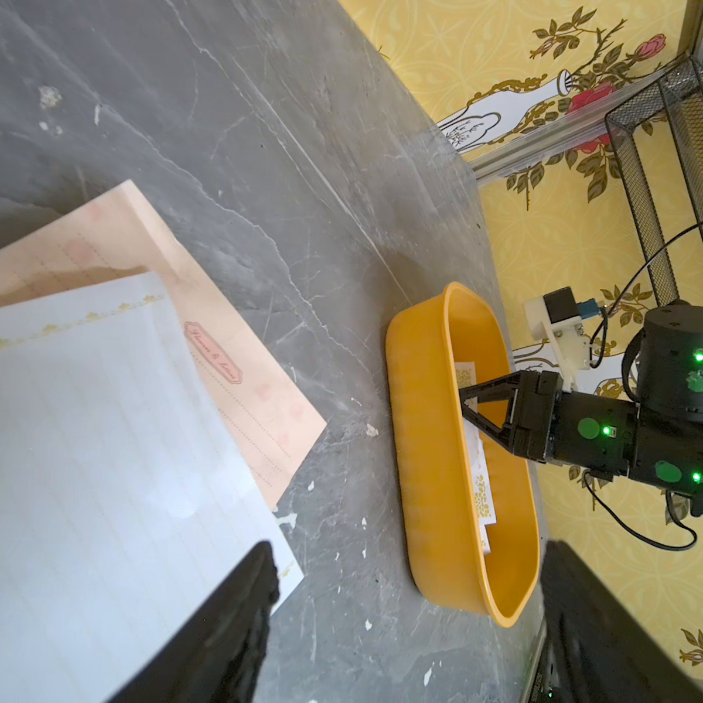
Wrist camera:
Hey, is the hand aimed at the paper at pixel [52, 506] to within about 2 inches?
nope
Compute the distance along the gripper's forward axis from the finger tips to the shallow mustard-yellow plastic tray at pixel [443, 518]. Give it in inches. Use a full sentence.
Ignoring sideways offset, the shallow mustard-yellow plastic tray at pixel [443, 518] is ahead of the fingertips along the gripper's axis by 4.9 inches.
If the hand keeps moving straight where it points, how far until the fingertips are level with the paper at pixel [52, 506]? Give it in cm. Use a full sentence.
In the pointing direction, the distance still to close between the jaws and the paper at pixel [52, 506] is 2.3 centimetres.
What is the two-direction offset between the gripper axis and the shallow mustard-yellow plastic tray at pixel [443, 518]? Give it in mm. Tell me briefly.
It's 26 millimetres to the right and 134 millimetres down.
